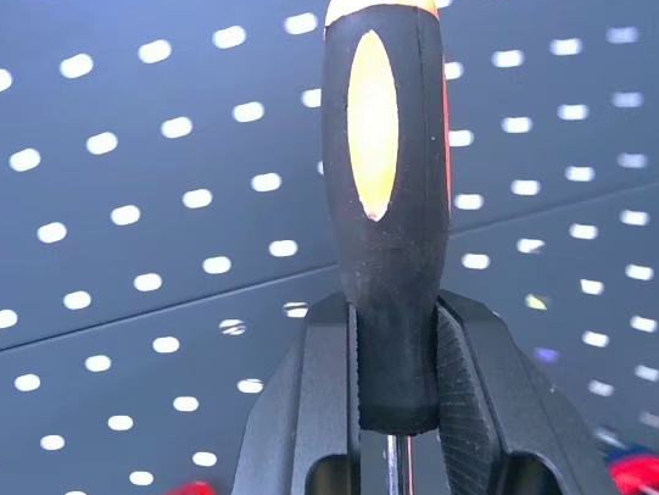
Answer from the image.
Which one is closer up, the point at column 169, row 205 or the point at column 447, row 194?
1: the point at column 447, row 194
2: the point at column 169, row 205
1
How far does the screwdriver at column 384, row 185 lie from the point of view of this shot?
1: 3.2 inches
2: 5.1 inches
1
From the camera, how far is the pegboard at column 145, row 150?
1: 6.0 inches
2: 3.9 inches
1
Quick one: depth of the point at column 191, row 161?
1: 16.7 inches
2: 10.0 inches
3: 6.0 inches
3
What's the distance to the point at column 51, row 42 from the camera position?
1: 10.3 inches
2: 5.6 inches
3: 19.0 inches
2
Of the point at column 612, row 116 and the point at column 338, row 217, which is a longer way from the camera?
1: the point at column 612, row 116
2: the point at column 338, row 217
1
